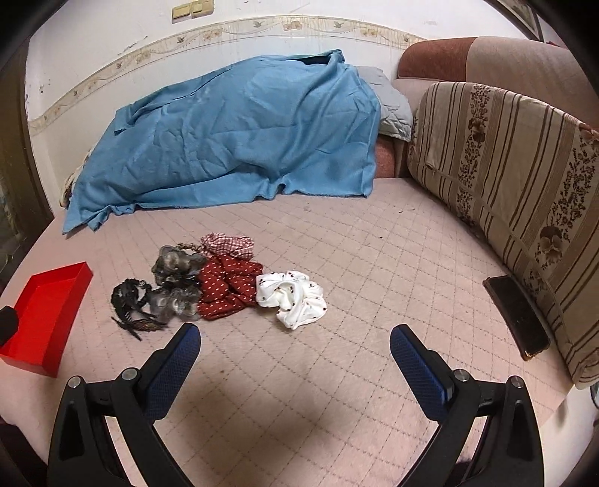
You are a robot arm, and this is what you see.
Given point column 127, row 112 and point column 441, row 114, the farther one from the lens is point column 127, row 112.
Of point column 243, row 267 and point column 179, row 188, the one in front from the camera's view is point column 243, row 267.
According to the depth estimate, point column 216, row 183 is 21.1 inches from the camera.
